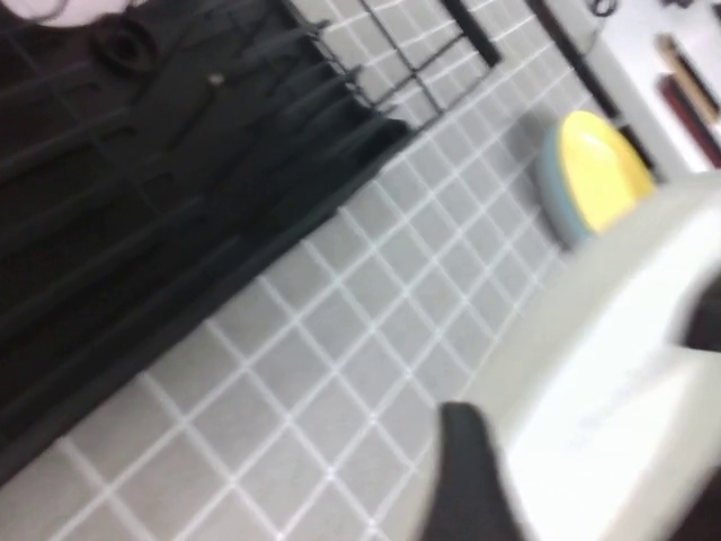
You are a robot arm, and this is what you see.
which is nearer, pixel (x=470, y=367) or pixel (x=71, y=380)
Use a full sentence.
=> Checking pixel (x=470, y=367) against pixel (x=71, y=380), the one with less depth is pixel (x=71, y=380).
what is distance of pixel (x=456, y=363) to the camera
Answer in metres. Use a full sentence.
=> The depth of pixel (x=456, y=363) is 0.473 meters.
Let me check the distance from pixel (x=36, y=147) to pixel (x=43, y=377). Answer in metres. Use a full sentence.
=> The segment joining pixel (x=36, y=147) and pixel (x=43, y=377) has a length of 0.110 meters.
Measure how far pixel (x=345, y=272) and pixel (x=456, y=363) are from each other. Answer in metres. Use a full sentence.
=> Taking depth into account, pixel (x=345, y=272) and pixel (x=456, y=363) are 0.105 meters apart.
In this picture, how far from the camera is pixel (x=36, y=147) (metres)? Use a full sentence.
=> The camera sees pixel (x=36, y=147) at a depth of 0.322 meters.
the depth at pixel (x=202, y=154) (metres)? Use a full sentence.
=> The camera is separated from pixel (x=202, y=154) by 0.385 meters.
